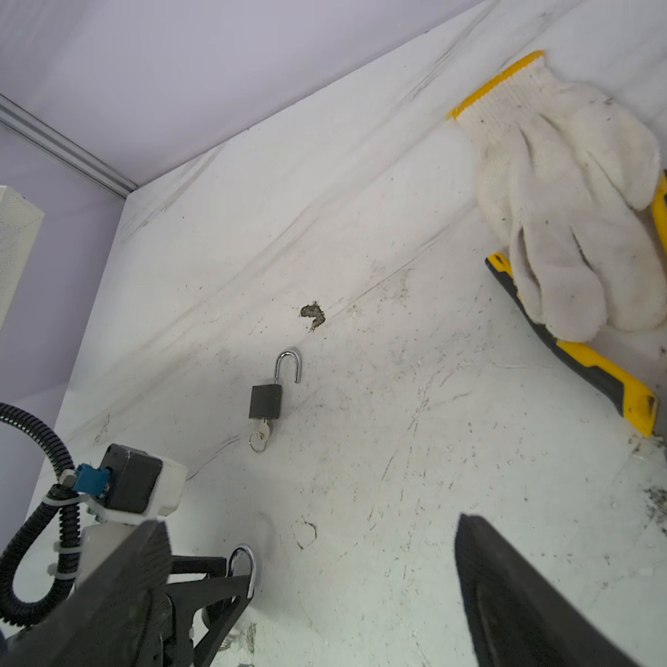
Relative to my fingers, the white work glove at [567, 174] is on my right.
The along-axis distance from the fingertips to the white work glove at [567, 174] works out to 18.6 centimeters.
